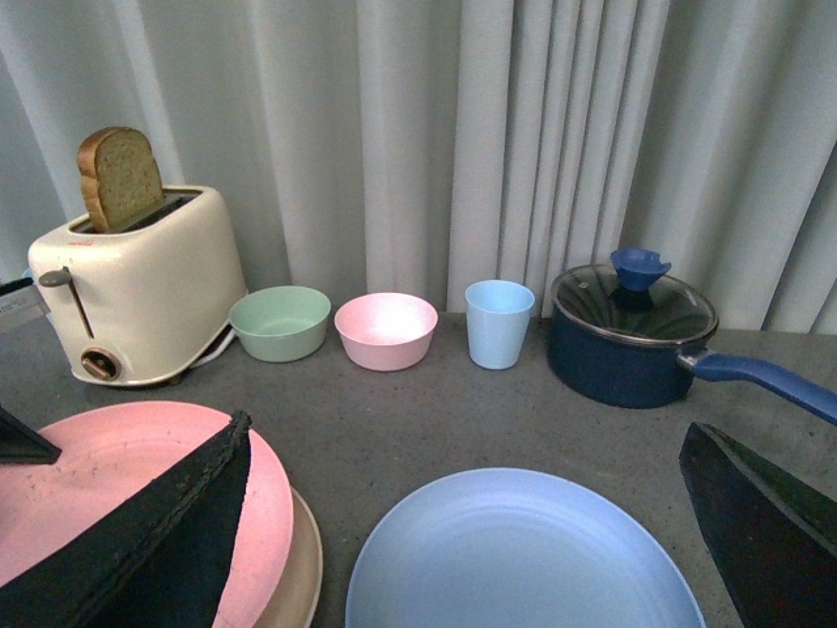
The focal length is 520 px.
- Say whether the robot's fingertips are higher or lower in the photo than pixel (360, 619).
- higher
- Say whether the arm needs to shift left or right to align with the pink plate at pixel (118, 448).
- left
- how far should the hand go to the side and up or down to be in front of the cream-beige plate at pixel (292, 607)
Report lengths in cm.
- left 8.8 centimetres / down 24.7 centimetres
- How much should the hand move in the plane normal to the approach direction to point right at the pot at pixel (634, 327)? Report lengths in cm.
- right 19.9 centimetres / down 18.7 centimetres
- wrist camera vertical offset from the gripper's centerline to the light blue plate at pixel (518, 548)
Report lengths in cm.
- down 26.8 centimetres
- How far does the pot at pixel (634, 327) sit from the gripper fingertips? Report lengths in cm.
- 44.7 centimetres
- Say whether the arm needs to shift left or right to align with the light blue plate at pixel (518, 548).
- right
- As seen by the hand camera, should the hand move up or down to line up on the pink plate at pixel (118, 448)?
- down
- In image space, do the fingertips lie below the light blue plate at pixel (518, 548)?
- no
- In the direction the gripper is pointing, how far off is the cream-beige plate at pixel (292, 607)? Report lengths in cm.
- 11.4 centimetres
